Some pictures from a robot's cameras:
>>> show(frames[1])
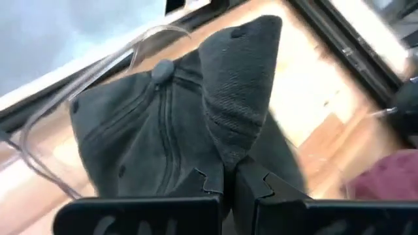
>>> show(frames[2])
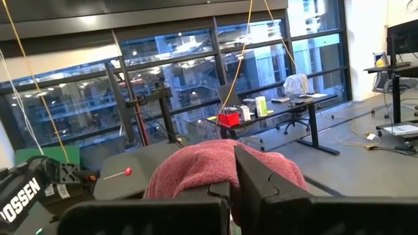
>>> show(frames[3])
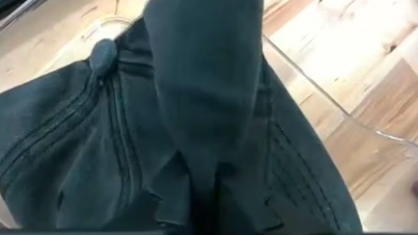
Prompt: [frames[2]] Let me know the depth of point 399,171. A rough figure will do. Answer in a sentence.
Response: Its depth is about 87 inches.

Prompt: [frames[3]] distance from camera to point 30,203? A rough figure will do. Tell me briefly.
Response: Estimated at 5 inches.

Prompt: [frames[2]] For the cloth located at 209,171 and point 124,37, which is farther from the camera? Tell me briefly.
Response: Point 124,37, I'd say.

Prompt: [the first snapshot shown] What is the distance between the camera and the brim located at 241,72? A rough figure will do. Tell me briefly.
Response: Roughly 4 inches from the viewpoint.

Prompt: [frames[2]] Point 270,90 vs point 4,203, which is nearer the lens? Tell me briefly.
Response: Closer: point 4,203

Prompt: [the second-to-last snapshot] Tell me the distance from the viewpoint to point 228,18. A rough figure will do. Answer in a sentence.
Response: It's about 156 inches away.

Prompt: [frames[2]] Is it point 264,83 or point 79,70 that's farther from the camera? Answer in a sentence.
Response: Point 264,83 is more distant.

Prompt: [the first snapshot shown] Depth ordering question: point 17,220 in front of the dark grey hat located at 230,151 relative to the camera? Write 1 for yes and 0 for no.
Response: 0

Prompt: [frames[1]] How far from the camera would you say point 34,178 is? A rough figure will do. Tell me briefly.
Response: About 9 inches from the camera.

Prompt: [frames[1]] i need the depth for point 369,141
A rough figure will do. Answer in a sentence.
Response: I'd say 13 inches.

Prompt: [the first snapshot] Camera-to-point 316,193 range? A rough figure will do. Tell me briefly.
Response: 12 inches from the camera.

